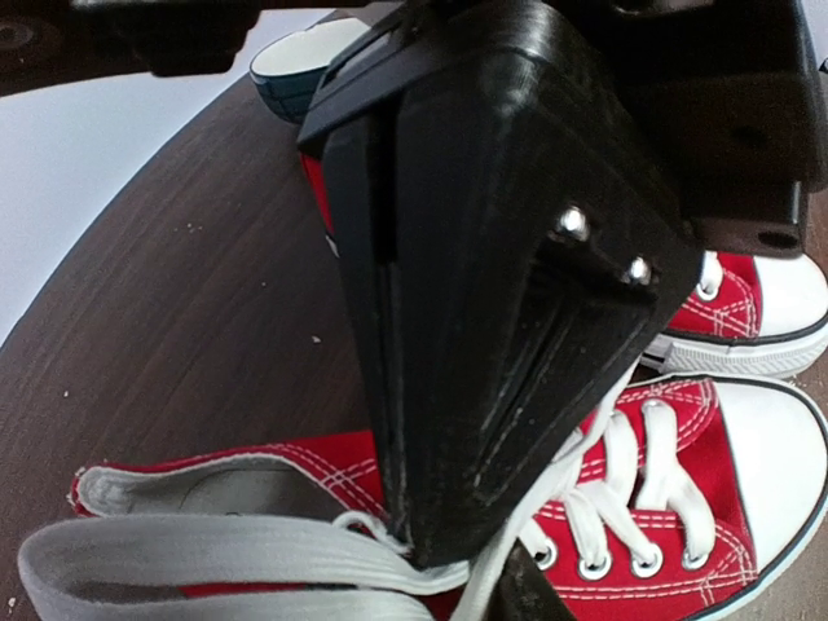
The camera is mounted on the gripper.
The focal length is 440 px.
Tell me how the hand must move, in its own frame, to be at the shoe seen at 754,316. 4.8 inches right, then 1.4 inches up, then 2.3 inches forward.
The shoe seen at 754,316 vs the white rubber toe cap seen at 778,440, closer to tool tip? The white rubber toe cap.
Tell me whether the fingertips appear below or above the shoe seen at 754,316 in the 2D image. Below.
